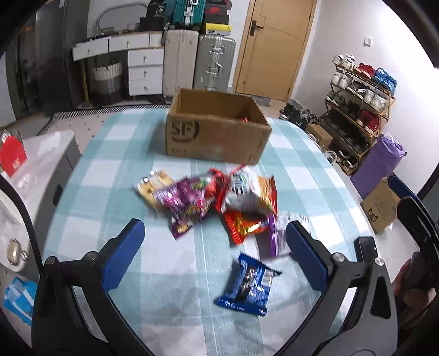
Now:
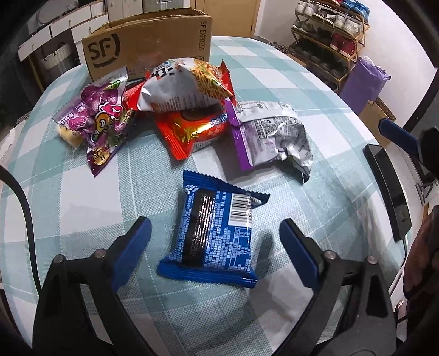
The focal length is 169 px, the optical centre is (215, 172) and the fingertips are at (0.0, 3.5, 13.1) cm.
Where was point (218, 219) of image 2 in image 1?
[256, 281]
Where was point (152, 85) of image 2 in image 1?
[233, 198]
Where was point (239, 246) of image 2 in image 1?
[264, 294]
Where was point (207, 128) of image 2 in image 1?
[256, 228]
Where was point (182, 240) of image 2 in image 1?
[238, 288]
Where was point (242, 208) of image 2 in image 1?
[268, 277]
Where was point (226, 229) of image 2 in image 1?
[259, 286]
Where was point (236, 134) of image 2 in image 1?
[272, 236]
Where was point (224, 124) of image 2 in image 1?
[266, 227]
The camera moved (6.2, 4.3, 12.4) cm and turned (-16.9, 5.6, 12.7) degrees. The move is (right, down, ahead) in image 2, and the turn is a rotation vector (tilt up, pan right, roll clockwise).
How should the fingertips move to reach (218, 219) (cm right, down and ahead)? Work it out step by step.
Match in image 1: (256, 281)
Lens distortion: too large to triangulate
Estimated depth ≈ 12.4 cm
Right of the camera ≈ 0.3 cm
Down from the camera ≈ 3.6 cm
From the fingertips = (right, down, depth) - fingertips = (0.3, 3.6, 12.4) - (0.0, 3.5, 13.1) = (0.3, 0.1, -0.7) cm
Would closing now pinch that exact spot? yes
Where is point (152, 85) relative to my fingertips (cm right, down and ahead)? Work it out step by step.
Match in image 1: (233, 198)
Lens distortion: too large to triangulate
Estimated depth ≈ 13.8 cm
Right of the camera ≈ -6.0 cm
Down from the camera ≈ -8.4 cm
From the fingertips = (right, down, depth) - fingertips = (-6.0, -8.4, 13.8) - (0.0, 3.5, 13.1) = (-6.0, -11.9, 0.7) cm
Would closing now pinch that exact spot? no
